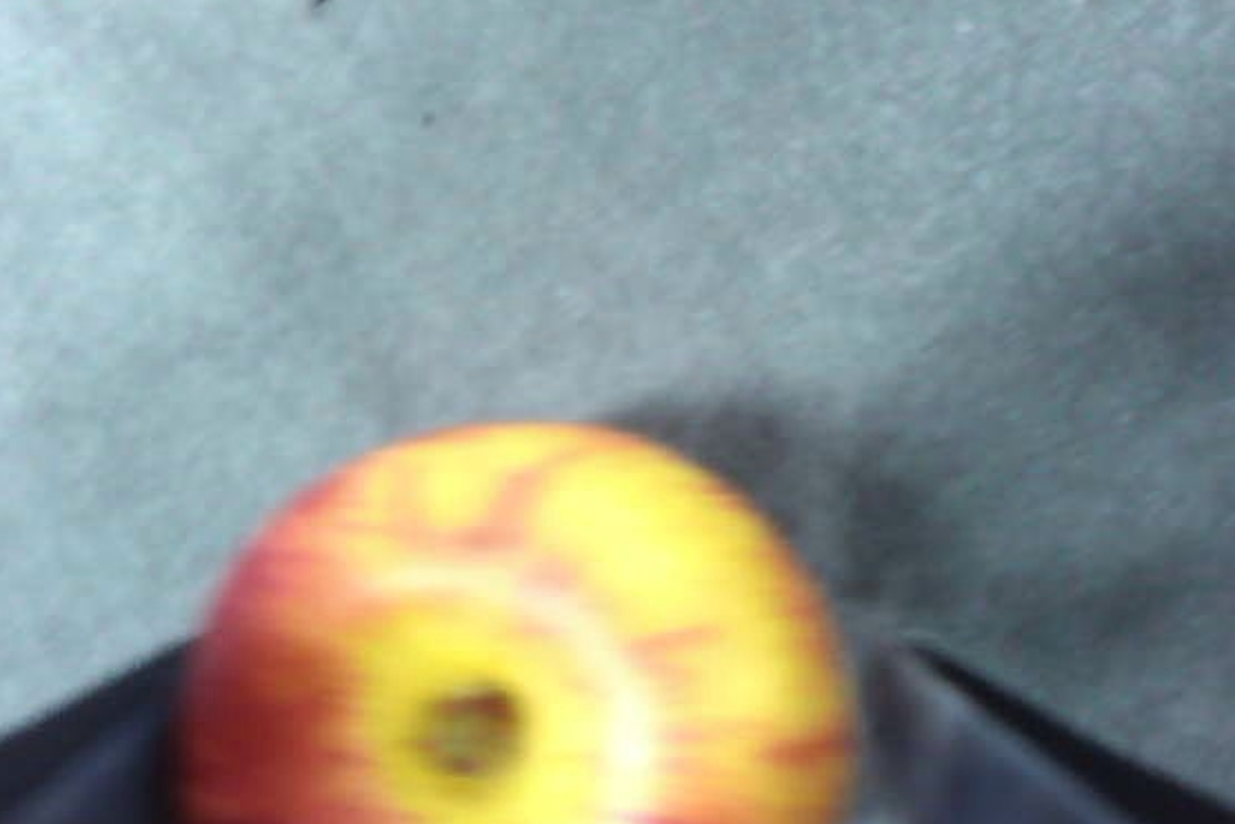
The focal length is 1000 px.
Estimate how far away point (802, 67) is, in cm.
14.6
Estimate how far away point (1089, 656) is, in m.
0.137
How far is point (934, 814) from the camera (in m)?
0.120
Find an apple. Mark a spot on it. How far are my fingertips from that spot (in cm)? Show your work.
Where the fingertips would meet: pixel (576, 645), depth ~ 13.4 cm
Apple: pixel (518, 676), depth ~ 8.8 cm
Forward = object depth - fingertip depth = 8.8 - 13.4 = -4.6 cm
Right of the fingertips ~ -0.5 cm
Down from the fingertips ~ -0.6 cm
Distance = sqrt(forward**2 + right**2 + down**2) = sqrt((-4.6)**2 + (-0.5)**2 + (-0.6)**2) = 4.7 cm
